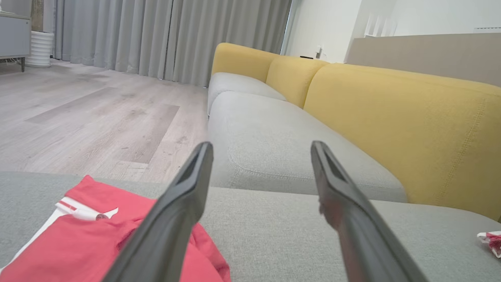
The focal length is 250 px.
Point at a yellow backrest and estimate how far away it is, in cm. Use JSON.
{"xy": [447, 129], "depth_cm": 70.2}
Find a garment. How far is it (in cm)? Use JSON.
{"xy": [58, 268], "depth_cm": 18.8}
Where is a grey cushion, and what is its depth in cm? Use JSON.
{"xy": [263, 132], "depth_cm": 82.6}
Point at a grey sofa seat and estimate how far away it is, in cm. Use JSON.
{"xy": [272, 234], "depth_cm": 32.7}
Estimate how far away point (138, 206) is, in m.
0.29
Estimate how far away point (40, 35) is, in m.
2.38
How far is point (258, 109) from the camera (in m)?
1.13
